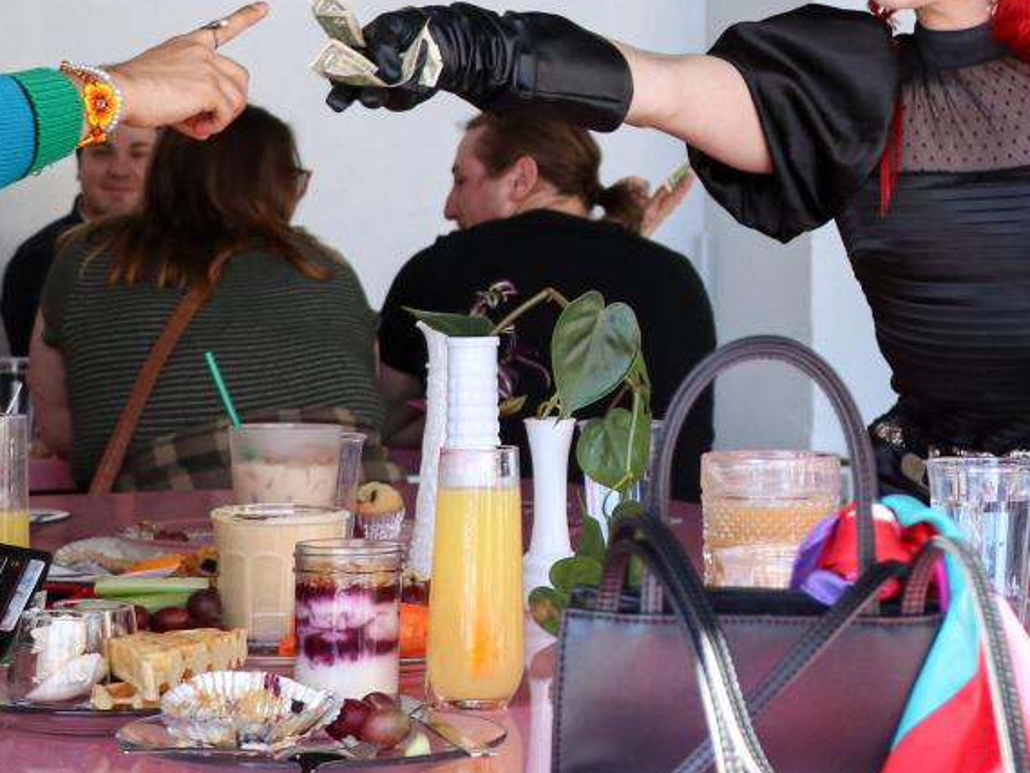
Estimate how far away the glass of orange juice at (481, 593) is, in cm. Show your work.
Endpoints: (476, 446), (475, 709)
Real size ≈ 18.2 cm
Size in pixels = √((476 − 475)² + (709 − 446)²) = 263 px
Focal length ≈ 2000 px
Depth = focal length × real size ÷ size in pixels = 2000 × 18.2 ÷ 263 = 138.4 cm
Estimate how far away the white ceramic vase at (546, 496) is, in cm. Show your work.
Endpoints: (548, 417), (547, 586)
Real size ≈ 14.2 cm
Size in pixels = √((548 − 547)² + (586 − 417)²) = 169 px
Depth = focal length × real size ÷ size in pixels = 2000 × 14.2 ÷ 169 = 168.0 cm
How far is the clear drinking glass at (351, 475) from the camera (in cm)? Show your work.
Endpoints: (357, 431), (347, 533)
Real size ≈ 9.6 cm
Size in pixels = √((357 − 347)² + (533 − 431)²) = 102 px
Depth = focal length × real size ÷ size in pixels = 2000 × 9.6 ÷ 102 = 188.2 cm
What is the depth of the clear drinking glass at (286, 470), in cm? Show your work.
Endpoints: (229, 464), (339, 464)
Real size ≈ 10.2 cm
Size in pixels = 339 − 229 = 110 px
Depth = focal length × real size ÷ size in pixels = 2000 × 10.2 ÷ 110 = 185.5 cm
